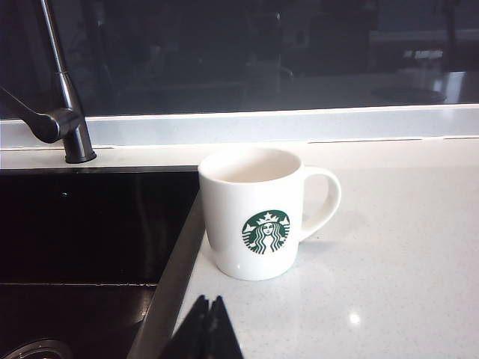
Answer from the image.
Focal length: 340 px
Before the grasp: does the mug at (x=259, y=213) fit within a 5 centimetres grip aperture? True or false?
False.
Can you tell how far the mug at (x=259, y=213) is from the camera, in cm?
25.2 centimetres.
